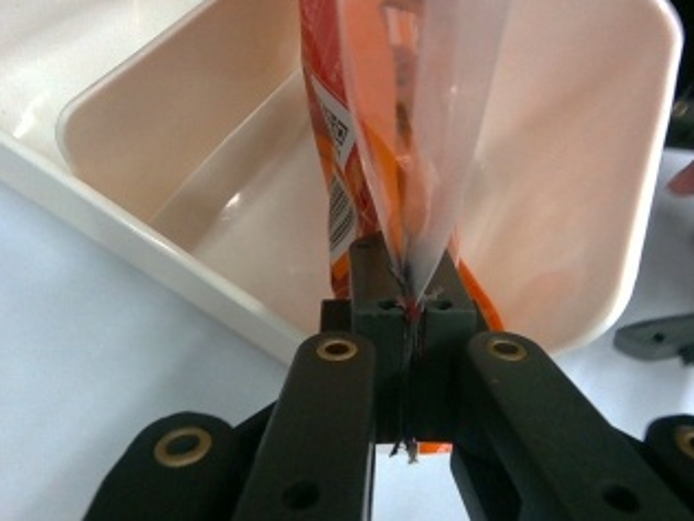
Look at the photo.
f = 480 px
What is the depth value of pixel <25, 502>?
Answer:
Roughly 134 mm from the viewpoint.
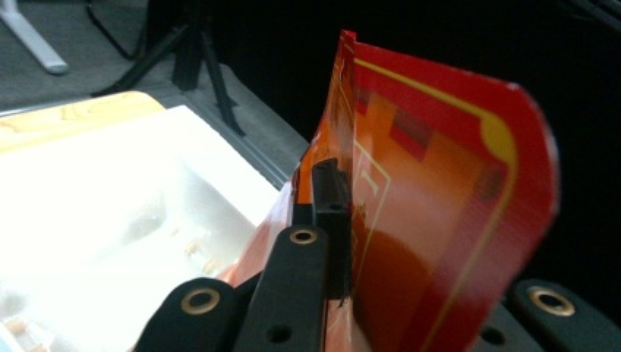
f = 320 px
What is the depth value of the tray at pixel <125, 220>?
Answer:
Roughly 280 mm from the viewpoint.
